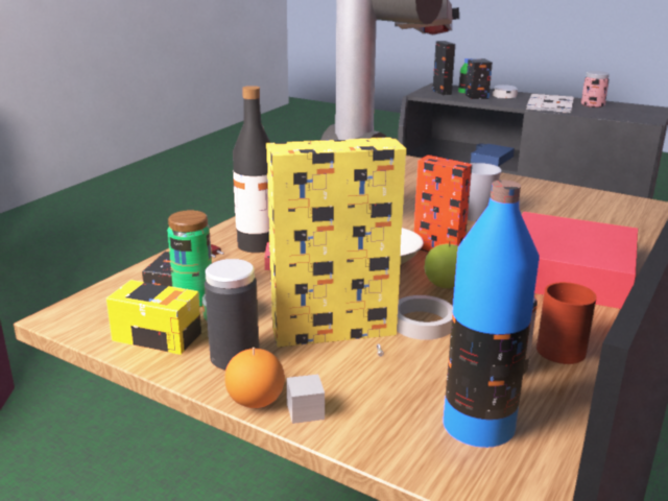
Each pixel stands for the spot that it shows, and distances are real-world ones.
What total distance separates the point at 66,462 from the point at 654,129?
2.051 metres

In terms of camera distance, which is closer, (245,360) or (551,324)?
(245,360)

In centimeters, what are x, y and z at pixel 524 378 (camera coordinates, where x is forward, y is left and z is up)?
(96.8, -25.9, -17.4)

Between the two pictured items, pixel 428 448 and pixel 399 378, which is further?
pixel 399 378

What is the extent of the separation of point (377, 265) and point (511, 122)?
187.2 cm

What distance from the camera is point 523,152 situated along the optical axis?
2430mm

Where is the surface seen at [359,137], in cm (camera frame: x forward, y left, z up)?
(134.3, -4.8, 21.4)

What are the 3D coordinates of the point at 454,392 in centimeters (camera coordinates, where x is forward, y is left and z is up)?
(83.3, -14.1, -16.7)

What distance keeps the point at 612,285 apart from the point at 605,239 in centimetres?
13.1

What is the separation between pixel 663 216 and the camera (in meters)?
1.525

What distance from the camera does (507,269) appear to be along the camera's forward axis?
742mm

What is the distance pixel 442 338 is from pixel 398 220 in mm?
200

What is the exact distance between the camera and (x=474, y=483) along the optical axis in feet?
2.568

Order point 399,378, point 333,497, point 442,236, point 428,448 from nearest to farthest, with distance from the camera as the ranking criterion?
point 428,448, point 399,378, point 442,236, point 333,497

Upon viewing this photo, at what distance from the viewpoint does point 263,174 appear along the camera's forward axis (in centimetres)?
127.7

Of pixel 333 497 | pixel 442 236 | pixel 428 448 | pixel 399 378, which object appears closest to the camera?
pixel 428 448

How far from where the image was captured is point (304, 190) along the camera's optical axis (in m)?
0.943

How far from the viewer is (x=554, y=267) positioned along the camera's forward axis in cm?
116.4

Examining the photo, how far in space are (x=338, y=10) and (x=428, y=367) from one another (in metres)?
0.665

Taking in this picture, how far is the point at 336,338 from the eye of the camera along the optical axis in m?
1.048

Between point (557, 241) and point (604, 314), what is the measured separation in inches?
6.31

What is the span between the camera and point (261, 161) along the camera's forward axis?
126.5cm
